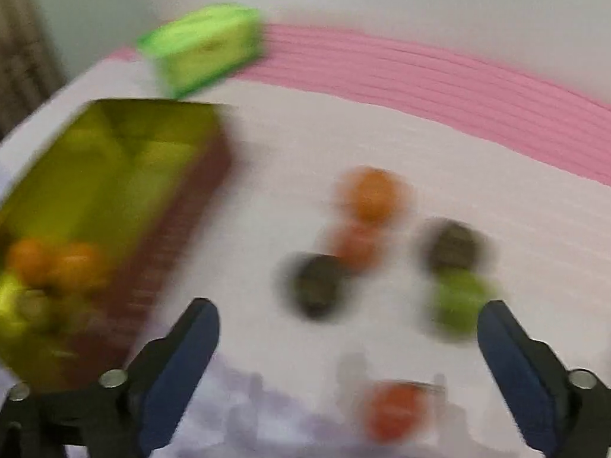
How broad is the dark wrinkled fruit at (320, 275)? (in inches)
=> That'd be about 1.3in.
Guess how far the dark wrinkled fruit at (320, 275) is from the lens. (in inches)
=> Roughly 7.5in from the viewpoint.
